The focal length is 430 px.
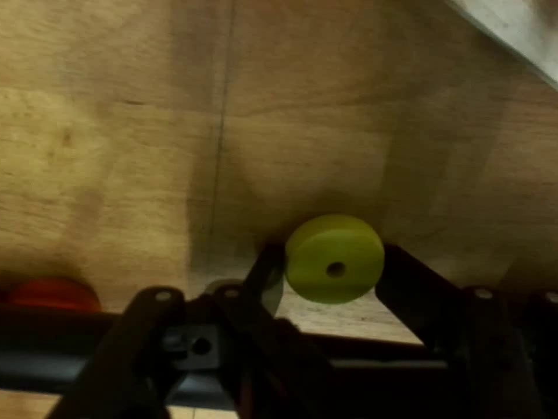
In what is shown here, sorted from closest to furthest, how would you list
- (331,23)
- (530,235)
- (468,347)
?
(468,347)
(331,23)
(530,235)

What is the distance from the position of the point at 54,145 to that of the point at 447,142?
130mm

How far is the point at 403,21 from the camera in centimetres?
12.5

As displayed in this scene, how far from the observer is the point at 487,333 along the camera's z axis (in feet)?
0.327

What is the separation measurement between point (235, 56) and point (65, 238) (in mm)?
92

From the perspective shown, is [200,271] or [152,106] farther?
[200,271]

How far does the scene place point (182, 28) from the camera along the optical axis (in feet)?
0.399

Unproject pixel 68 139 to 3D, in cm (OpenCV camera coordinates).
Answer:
(-6.9, -2.3, 13.6)

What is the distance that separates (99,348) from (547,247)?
16.4 cm

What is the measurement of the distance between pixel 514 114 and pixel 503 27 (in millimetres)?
36

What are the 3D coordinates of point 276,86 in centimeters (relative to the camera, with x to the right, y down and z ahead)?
(-0.1, -3.8, 13.2)

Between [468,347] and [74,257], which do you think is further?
[74,257]

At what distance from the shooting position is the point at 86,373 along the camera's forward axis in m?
0.089

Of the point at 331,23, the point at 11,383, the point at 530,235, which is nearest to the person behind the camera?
the point at 331,23

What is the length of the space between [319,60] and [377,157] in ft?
0.127

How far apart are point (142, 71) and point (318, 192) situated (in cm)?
7.0

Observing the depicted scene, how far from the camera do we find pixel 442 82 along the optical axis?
0.443 feet

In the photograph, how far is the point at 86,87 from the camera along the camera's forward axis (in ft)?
0.420

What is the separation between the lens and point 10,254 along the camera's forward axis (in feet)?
0.517

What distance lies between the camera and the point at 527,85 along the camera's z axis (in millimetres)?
137

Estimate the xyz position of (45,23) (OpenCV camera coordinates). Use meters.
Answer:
(-0.067, -0.053, 0.118)

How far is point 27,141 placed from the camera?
0.135m

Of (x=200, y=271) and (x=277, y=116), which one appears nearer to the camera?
(x=277, y=116)
